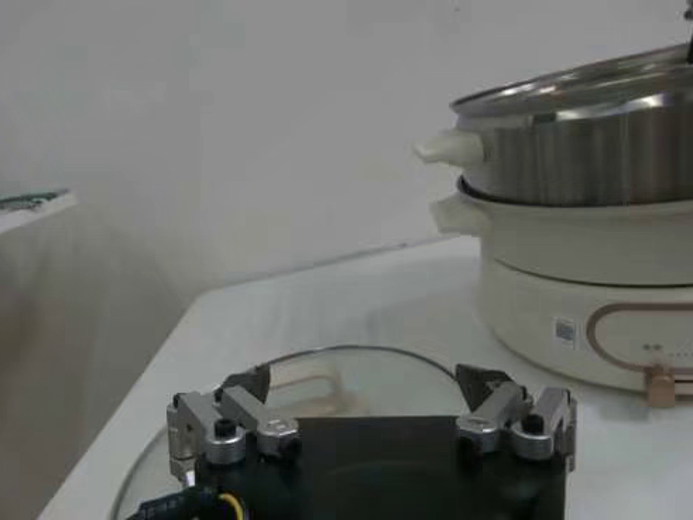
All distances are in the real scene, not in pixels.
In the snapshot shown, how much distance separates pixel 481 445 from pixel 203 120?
0.659 metres

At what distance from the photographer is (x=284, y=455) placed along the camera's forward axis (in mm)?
153

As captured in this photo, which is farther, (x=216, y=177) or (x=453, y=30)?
(x=216, y=177)

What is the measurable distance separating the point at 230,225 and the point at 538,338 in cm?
52.1

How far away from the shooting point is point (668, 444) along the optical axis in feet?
0.956

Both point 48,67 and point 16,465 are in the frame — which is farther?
point 16,465

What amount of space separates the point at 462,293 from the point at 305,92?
0.370 m

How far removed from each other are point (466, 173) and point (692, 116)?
0.178m

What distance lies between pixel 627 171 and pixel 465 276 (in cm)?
32.9

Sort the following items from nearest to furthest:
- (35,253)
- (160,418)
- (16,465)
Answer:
(160,418), (35,253), (16,465)

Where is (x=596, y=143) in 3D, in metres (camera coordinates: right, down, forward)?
(0.151, -0.070, 0.282)

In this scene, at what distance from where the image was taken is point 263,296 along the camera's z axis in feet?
2.248

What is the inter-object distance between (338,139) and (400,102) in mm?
106

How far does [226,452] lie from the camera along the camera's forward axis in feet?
0.493

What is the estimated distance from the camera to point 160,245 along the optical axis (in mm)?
755

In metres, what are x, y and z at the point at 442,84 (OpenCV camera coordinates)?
(0.139, -0.256, 0.678)

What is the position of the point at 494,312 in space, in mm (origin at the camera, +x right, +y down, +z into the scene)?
(134, 48, 422)

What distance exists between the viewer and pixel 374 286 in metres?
0.632

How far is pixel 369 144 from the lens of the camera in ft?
2.317

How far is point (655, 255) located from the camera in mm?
290

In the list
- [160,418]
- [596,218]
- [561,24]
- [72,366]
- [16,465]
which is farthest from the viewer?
[16,465]

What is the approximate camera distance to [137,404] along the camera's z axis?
47.5 cm

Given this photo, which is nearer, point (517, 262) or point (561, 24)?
point (517, 262)
